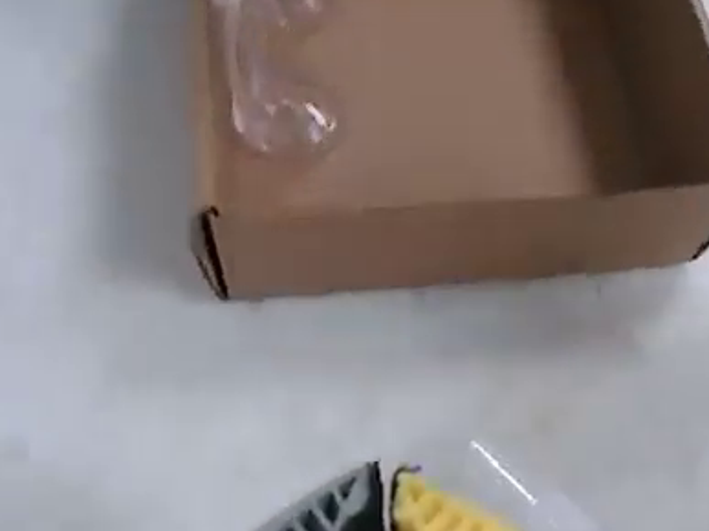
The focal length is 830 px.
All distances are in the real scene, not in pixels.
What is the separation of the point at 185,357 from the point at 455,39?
166 millimetres

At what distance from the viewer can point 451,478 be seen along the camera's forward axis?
0.820 feet

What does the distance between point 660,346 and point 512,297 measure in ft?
0.173

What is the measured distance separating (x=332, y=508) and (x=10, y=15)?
270 millimetres

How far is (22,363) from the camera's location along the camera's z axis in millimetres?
267

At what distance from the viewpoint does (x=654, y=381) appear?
0.265 meters

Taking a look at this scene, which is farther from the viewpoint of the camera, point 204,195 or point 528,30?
point 528,30

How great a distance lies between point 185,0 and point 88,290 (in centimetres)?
12.4

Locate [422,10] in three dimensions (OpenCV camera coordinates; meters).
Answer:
(0.028, -0.102, 0.339)

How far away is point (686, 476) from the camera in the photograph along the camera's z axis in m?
0.252

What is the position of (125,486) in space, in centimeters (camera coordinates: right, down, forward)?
(-6.7, 6.5, 24.9)

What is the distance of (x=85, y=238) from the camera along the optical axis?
0.937 ft

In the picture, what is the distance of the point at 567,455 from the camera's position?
0.835 ft

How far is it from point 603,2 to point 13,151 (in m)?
0.233

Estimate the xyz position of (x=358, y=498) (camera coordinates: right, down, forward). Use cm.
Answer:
(0.0, 3.4, 12.1)

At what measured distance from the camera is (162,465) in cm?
25.2

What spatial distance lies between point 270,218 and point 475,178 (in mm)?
98

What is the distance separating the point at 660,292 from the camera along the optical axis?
0.916ft

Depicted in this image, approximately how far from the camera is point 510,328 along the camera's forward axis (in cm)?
27.3
